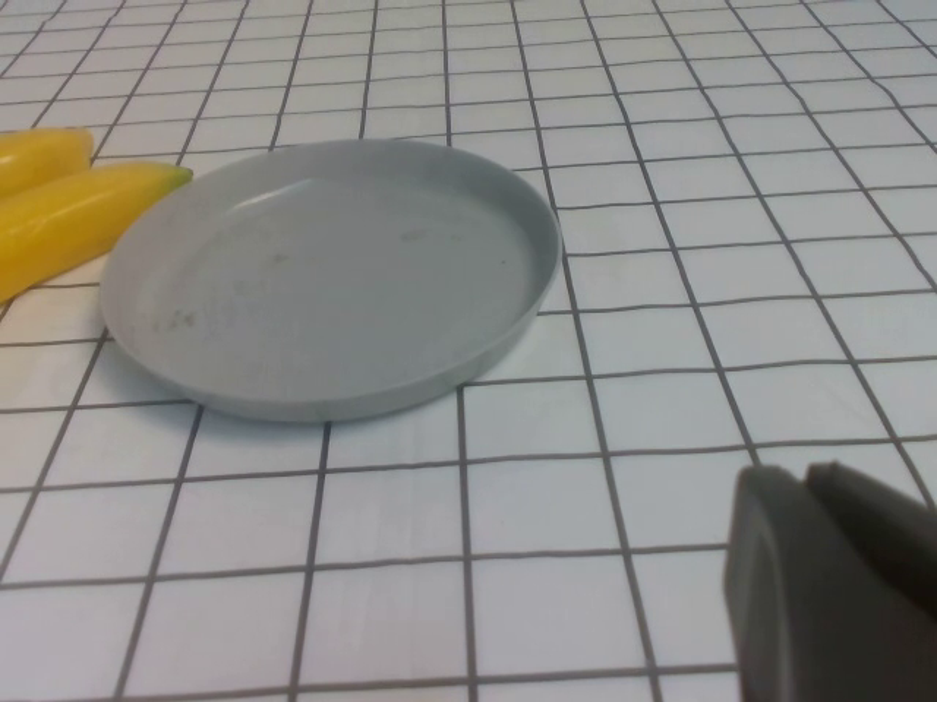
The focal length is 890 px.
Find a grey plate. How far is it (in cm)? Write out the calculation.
Position in the image: (338, 269)
Edge pixels: (98, 305), (560, 259)
Size in the image = sqrt((560 - 98)^2 + (305 - 259)^2) = 464 px
Actual size: about 18.8 cm
Depth = focal length * actual size / size in the image = 890 * 18.8 / 464 = 36.1 cm
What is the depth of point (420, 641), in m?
0.253
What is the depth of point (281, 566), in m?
0.276
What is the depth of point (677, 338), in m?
0.348
